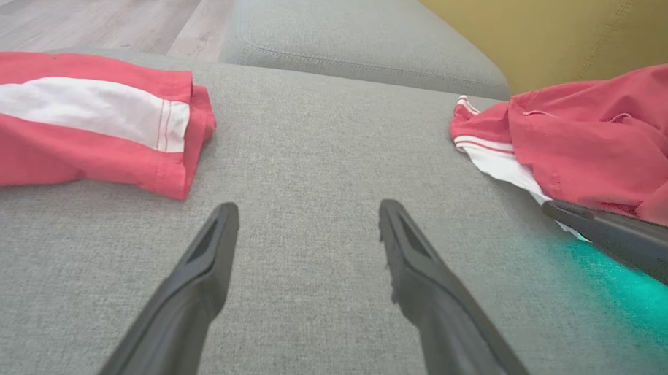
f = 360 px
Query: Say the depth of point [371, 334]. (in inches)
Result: about 7.3 in
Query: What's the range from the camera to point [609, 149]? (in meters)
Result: about 0.288 m
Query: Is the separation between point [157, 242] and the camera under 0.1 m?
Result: no
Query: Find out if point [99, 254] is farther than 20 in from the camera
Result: no
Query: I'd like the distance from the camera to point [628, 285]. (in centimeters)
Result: about 24.9 cm
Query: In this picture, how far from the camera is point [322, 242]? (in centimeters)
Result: about 21.7 cm
